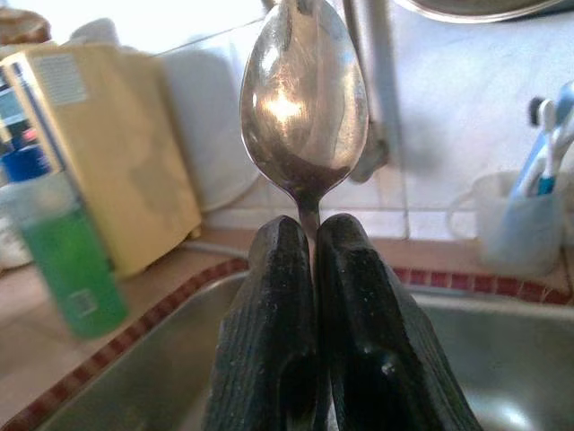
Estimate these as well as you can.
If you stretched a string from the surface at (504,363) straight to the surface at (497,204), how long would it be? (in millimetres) 140 mm
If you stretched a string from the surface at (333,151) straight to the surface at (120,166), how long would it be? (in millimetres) 381 mm
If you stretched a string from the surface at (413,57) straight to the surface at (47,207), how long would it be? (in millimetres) 371 mm
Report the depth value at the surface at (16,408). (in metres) 0.300 m
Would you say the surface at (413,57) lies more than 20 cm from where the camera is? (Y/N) Y
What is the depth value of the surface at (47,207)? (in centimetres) 33.2 cm
